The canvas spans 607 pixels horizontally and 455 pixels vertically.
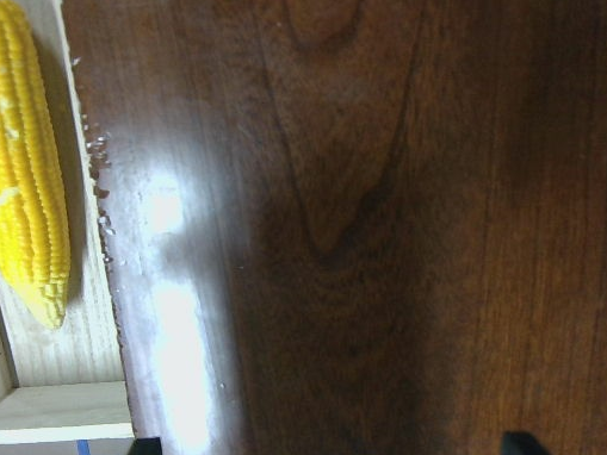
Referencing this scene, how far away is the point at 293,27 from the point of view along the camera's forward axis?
22.3 centimetres

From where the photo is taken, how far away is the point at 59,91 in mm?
318

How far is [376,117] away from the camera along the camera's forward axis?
0.230m

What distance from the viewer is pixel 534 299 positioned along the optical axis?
0.248 m

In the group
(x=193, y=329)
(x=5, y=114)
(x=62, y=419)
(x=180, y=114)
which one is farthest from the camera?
(x=62, y=419)

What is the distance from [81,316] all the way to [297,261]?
0.182 meters

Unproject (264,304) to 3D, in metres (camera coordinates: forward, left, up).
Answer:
(0.249, 0.018, -0.035)

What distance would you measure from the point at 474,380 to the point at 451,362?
0.014 meters

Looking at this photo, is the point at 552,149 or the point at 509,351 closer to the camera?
the point at 552,149

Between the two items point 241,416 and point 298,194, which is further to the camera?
point 241,416

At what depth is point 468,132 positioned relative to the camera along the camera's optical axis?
0.760 ft

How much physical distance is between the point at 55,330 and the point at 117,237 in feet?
0.515

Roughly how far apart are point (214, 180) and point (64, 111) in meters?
0.139

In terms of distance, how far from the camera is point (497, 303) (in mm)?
248

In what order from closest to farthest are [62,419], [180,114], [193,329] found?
[180,114] → [193,329] → [62,419]

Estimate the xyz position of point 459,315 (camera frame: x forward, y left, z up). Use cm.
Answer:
(24.9, -7.0, -3.9)

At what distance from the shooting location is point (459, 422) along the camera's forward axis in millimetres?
261

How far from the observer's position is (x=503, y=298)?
0.813 feet

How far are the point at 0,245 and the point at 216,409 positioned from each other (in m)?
0.150

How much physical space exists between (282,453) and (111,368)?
152mm

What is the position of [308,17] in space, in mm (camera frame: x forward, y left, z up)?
(222, -2, 83)

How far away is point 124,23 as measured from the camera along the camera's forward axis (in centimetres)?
22.2

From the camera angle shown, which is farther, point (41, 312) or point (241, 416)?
point (41, 312)
